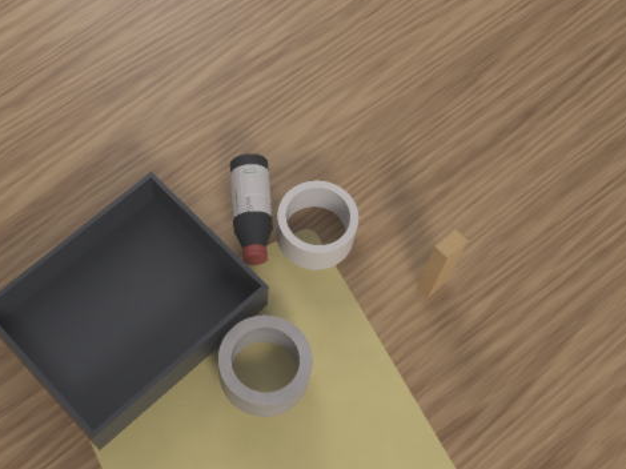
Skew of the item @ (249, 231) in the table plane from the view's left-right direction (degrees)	85 degrees
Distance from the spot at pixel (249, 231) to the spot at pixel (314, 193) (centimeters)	9.6 centimeters
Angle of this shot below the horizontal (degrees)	63 degrees
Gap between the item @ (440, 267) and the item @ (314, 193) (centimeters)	9.0 centimeters
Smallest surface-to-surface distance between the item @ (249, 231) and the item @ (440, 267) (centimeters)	17.9 centimeters
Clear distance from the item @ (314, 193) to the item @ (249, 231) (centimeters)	0.5 centimeters
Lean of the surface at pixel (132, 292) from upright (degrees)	90 degrees
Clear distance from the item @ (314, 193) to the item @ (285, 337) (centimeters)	8.8 centimeters
